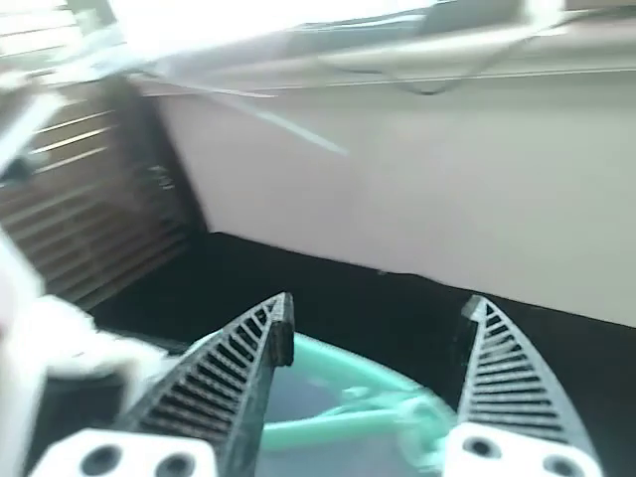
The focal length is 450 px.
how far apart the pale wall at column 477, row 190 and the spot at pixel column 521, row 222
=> The real-world distance between the pale wall at column 477, row 190 and the spot at pixel column 521, row 222 is approximately 4.9 cm.
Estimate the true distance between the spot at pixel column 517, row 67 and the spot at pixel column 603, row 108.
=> A straight line from the spot at pixel column 517, row 67 to the spot at pixel column 603, row 108 would be 7.0 cm long.
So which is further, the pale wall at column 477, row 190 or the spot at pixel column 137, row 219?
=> Of the two, the pale wall at column 477, row 190 and the spot at pixel column 137, row 219, the farther is the spot at pixel column 137, row 219.
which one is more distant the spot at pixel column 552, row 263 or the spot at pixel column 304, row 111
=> As for the spot at pixel column 552, row 263 and the spot at pixel column 304, row 111, the farther away is the spot at pixel column 304, row 111.
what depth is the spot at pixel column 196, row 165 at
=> The estimated depth of the spot at pixel column 196, row 165 from the camera is 74.0 cm.
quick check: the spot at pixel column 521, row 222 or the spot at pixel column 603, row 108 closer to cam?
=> Of the spot at pixel column 603, row 108 and the spot at pixel column 521, row 222, the one nearer the lens is the spot at pixel column 603, row 108.
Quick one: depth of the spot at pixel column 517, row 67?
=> The spot at pixel column 517, row 67 is at a depth of 35.0 cm.
